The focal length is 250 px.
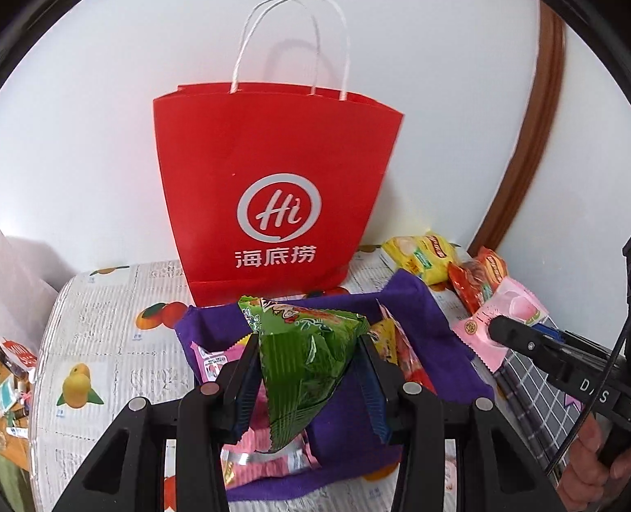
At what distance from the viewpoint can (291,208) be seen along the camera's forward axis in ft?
0.825

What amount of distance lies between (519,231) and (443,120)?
386 millimetres

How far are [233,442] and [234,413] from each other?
0.011 meters

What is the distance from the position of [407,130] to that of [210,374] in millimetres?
437

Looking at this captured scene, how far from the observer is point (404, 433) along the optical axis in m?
0.060

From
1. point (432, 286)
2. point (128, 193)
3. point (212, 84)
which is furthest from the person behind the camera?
point (432, 286)

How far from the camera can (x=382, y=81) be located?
293 mm

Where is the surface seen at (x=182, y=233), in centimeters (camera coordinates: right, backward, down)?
(-13.7, -23.3, -2.5)

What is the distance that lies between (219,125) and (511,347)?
0.872ft

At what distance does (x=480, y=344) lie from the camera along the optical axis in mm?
144

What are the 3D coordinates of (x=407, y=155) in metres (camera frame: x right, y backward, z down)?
(0.160, -0.393, -0.179)

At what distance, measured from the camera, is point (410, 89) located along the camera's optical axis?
12.18 inches

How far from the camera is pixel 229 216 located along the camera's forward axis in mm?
235

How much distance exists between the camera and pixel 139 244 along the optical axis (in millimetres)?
339

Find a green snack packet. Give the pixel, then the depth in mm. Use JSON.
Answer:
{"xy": [302, 360], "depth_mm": 92}

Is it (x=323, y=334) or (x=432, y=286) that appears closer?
(x=323, y=334)

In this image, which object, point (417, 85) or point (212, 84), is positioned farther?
point (417, 85)

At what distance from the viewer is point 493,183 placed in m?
0.502

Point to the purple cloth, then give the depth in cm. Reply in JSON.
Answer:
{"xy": [428, 320], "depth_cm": 33.1}
